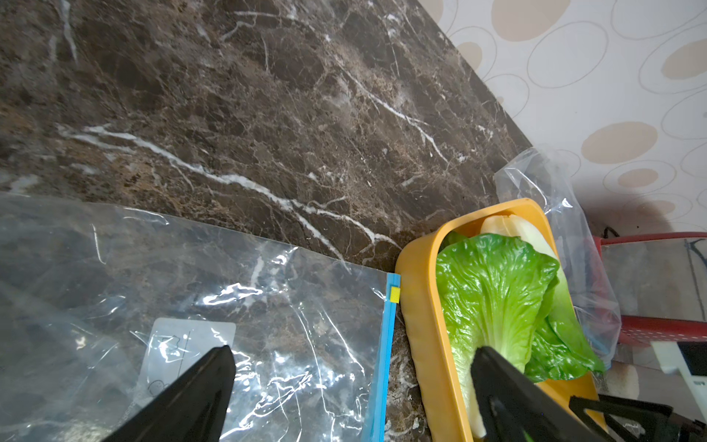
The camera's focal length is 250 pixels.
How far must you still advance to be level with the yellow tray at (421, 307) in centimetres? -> 10.8 centimetres
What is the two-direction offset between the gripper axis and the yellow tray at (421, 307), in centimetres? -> 6.5 centimetres to the right, 8.3 centimetres down
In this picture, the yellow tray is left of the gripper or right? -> right
